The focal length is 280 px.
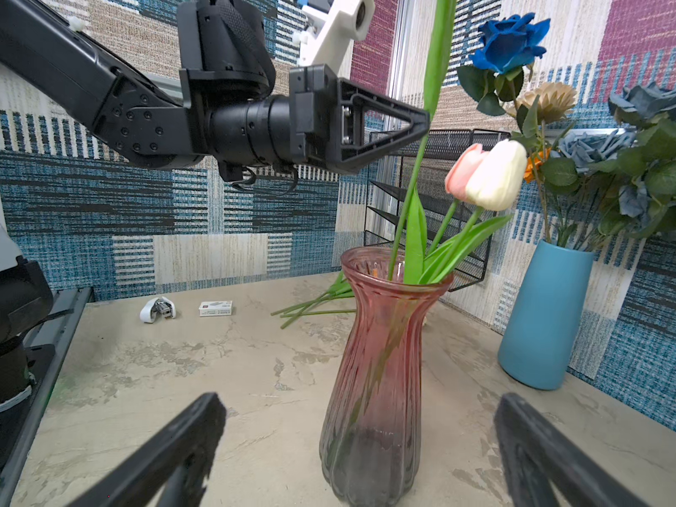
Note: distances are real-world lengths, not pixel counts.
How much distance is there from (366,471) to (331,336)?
0.284 meters

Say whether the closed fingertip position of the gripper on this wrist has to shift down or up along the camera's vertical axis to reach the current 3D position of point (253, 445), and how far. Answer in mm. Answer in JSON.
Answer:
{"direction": "down", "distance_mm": 150}

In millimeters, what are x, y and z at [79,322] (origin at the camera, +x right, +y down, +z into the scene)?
(-440, 110, 526)

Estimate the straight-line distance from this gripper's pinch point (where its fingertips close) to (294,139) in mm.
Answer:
183

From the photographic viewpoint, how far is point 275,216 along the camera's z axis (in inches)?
31.38

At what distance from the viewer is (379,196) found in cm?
91.1

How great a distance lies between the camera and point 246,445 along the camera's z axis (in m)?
0.326

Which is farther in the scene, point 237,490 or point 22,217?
point 22,217

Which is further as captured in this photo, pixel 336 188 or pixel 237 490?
pixel 336 188

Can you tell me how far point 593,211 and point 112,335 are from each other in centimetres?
79.0

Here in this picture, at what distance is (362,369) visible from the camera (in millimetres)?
250

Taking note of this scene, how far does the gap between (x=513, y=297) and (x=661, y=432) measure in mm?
285

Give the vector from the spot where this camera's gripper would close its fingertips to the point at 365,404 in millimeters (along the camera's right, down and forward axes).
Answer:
(19, 74, 156)

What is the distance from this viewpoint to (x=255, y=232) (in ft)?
2.567

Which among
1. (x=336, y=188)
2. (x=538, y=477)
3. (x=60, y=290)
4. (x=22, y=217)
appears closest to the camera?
(x=538, y=477)

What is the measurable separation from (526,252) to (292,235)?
1.942 feet

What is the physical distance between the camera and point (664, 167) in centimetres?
28.5

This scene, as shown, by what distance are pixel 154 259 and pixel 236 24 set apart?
1.927 feet

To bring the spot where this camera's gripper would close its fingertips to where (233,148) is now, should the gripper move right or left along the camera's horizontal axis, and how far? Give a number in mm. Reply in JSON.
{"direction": "left", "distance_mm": 100}

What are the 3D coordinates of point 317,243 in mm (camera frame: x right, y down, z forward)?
(-59, -28, 884)

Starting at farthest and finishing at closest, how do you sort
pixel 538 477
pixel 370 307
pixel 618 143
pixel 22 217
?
1. pixel 22 217
2. pixel 618 143
3. pixel 370 307
4. pixel 538 477

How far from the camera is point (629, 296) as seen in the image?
443mm

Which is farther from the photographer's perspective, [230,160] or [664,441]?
[664,441]

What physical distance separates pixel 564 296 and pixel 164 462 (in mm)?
493

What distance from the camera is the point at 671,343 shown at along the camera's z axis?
1.319 feet

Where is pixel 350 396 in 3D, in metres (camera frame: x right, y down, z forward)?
(0.012, 0.121, 0.259)

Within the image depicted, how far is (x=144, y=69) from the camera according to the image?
1.929 feet
